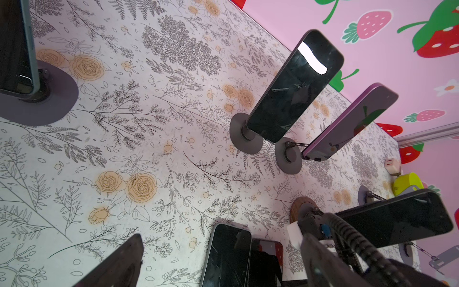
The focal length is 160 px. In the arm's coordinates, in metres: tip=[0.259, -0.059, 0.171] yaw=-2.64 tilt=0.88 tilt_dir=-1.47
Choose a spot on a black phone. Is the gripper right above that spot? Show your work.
Black phone: pixel (228, 251)
Where the gripper would land: (172, 222)
Offset right in the picture: about 0.087 m
Offset up in the picture: about -0.042 m
Picture right, in the arm's axes = (cos(yaw), sin(yaw)) = (cos(-2.64), sin(-2.64)) = (-0.877, -0.481)
Picture up, in the arm's axes = (-sin(yaw), cos(yaw)) = (0.481, -0.877)
Move = offset right * picture right + offset up * picture up = 0.087 * (-0.877, -0.481) + (-0.042) * (0.481, -0.877) = (-0.097, -0.005) m
Target = tip + move = (0.259, -0.059) + (-0.097, -0.005) = (0.162, -0.064) m
Distance to move = sqrt((-0.097)^2 + (-0.005)^2) = 0.097 m
Lined up (within 0.02 m)? 0.097 >= 0.02, so no
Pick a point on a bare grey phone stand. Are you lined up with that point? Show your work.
Bare grey phone stand: pixel (247, 140)
Where the gripper would land: (172, 222)
Offset right in the picture: about 0.136 m
Offset up in the picture: about 0.141 m
Picture right, in the arm's axes = (cos(yaw), sin(yaw)) = (cos(-2.64), sin(-2.64)) = (-0.877, -0.481)
Picture up, in the arm's axes = (-sin(yaw), cos(yaw)) = (0.481, -0.877)
Move = offset right * picture right + offset up * picture up = 0.136 * (-0.877, -0.481) + 0.141 * (0.481, -0.877) = (-0.051, -0.189) m
Target = tip + move = (0.259, -0.059) + (-0.051, -0.189) = (0.208, -0.248) m
Distance to move = sqrt((-0.051)^2 + (-0.189)^2) = 0.196 m
Lined up (within 0.02 m)? 0.196 >= 0.02, so no
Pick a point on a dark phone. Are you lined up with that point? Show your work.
Dark phone: pixel (408, 217)
Where the gripper would land: (172, 222)
Offset right in the picture: about 0.308 m
Offset up in the picture: about 0.006 m
Picture right, in the arm's axes = (cos(yaw), sin(yaw)) = (cos(-2.64), sin(-2.64)) = (-0.877, -0.481)
Picture up, in the arm's axes = (-sin(yaw), cos(yaw)) = (0.481, -0.877)
Move = offset right * picture right + offset up * picture up = 0.308 * (-0.877, -0.481) + 0.006 * (0.481, -0.877) = (-0.267, -0.153) m
Target = tip + move = (0.259, -0.059) + (-0.267, -0.153) = (-0.008, -0.212) m
Distance to move = sqrt((-0.267)^2 + (-0.153)^2) = 0.308 m
Lined up (within 0.02 m)? 0.308 >= 0.02, so no
